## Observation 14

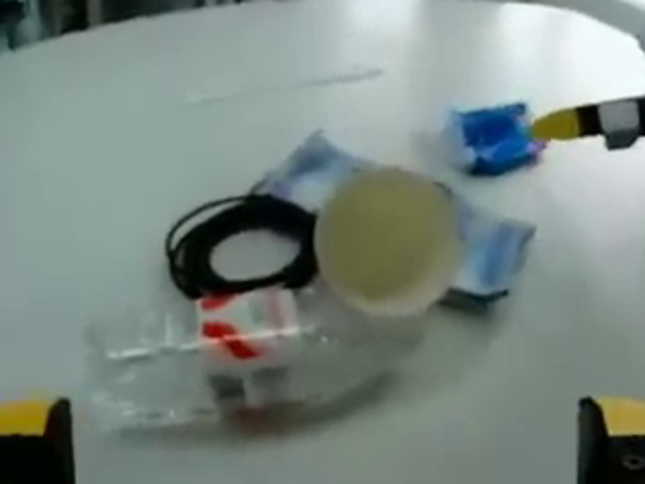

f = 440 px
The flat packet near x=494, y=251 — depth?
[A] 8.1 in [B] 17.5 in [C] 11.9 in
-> [C]
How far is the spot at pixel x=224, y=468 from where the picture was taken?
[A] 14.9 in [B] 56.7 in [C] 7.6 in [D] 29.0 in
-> [C]
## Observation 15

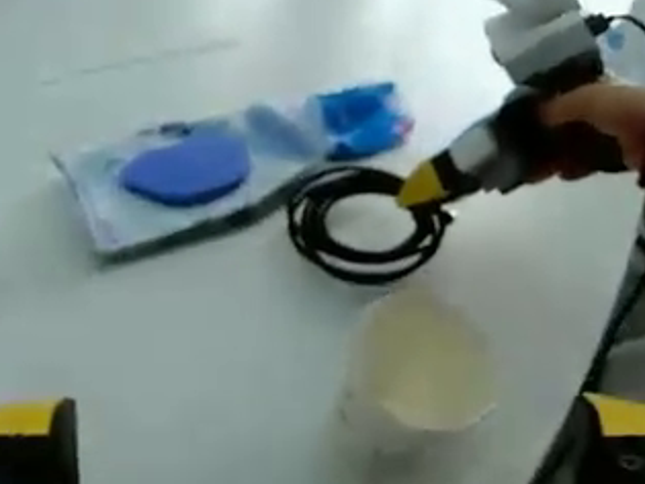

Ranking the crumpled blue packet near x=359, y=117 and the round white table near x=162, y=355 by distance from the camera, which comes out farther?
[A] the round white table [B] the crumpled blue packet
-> [B]
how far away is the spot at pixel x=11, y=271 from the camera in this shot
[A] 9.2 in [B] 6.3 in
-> [A]
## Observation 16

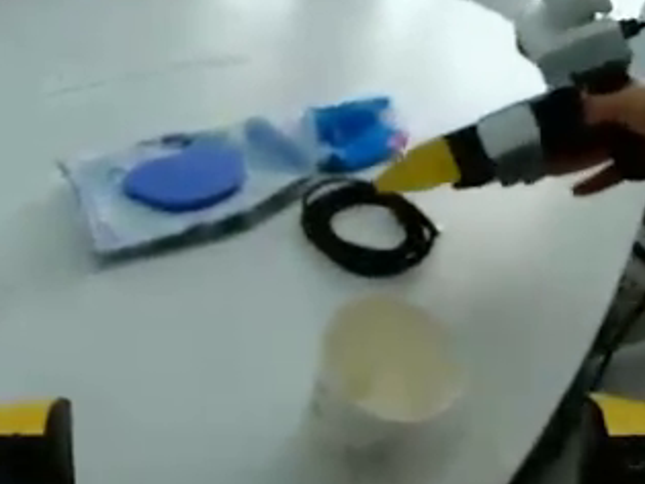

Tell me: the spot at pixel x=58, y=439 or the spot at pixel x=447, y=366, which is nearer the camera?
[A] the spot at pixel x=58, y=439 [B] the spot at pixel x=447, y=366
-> [A]
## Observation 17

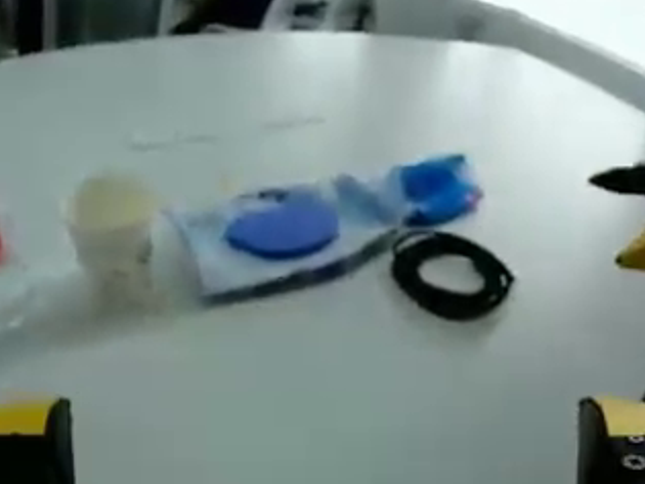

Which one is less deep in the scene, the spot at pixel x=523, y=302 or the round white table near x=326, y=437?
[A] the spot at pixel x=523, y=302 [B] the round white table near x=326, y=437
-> [B]
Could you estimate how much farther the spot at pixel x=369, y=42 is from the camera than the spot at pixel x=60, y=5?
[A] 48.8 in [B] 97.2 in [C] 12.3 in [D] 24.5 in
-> [C]
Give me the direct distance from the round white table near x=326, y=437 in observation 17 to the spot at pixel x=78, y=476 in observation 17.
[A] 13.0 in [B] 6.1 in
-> [B]
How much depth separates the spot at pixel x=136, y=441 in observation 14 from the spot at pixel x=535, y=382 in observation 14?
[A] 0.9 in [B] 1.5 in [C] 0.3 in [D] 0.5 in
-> [B]
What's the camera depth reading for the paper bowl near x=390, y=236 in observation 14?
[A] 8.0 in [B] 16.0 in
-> [A]
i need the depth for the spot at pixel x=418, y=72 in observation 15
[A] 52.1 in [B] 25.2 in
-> [B]
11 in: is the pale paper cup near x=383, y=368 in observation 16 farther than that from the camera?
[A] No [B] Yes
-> [A]
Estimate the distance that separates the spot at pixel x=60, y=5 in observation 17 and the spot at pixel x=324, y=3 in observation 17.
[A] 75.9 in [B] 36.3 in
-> [A]
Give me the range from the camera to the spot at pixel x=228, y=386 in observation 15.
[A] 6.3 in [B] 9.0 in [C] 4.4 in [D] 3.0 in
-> [B]
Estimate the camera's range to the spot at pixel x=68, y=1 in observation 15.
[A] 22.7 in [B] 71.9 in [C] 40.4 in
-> [A]
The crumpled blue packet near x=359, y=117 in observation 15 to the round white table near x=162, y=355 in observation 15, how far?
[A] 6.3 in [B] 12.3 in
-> [B]
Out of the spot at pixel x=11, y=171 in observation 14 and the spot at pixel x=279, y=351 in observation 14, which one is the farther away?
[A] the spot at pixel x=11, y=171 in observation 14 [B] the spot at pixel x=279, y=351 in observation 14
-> [A]
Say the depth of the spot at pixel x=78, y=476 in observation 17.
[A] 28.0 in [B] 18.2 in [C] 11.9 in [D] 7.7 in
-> [D]
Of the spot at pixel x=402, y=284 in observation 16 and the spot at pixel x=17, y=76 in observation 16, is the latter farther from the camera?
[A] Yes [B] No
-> [A]
